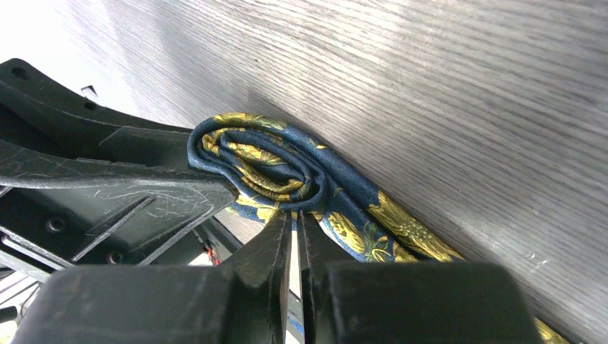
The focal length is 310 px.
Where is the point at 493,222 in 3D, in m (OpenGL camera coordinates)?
(0.059, -0.014, -0.094)

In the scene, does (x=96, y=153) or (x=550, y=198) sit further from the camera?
(x=96, y=153)

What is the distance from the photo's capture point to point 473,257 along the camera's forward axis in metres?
0.107

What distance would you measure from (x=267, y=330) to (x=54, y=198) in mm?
127

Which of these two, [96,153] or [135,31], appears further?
[135,31]

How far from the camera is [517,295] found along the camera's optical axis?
3.2 centimetres

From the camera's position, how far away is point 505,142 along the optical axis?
78 mm

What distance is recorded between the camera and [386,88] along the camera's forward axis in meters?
0.095

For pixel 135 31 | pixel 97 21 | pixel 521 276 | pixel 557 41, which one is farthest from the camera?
pixel 97 21

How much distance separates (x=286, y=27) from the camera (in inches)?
4.35

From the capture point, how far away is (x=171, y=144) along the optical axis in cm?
15.7

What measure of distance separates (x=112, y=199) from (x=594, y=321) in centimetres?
17.7

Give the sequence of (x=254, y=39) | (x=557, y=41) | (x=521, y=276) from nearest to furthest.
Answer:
(x=557, y=41) → (x=521, y=276) → (x=254, y=39)

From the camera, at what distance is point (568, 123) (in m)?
0.067

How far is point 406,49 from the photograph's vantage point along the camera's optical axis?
0.274 feet

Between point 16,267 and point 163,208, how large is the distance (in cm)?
7.3

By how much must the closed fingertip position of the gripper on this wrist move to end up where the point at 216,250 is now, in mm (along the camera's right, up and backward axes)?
(-96, -70, -217)

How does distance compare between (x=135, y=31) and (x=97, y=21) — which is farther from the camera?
(x=97, y=21)

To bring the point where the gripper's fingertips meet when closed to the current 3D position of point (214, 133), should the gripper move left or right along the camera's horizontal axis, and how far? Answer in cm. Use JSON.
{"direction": "left", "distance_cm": 3.8}

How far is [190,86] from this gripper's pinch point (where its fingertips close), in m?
0.109

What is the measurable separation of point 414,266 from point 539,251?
7.8 cm

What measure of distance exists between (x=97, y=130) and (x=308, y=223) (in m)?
0.117

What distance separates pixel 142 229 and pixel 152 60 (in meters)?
0.129

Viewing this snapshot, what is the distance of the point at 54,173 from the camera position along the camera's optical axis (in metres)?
0.121

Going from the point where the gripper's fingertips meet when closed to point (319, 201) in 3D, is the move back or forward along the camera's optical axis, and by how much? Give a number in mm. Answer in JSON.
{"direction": "back", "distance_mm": 23}

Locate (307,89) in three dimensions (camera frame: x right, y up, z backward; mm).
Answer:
(3, 33, -120)

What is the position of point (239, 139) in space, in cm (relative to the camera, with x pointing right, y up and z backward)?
(-2.8, 1.7, -14.2)
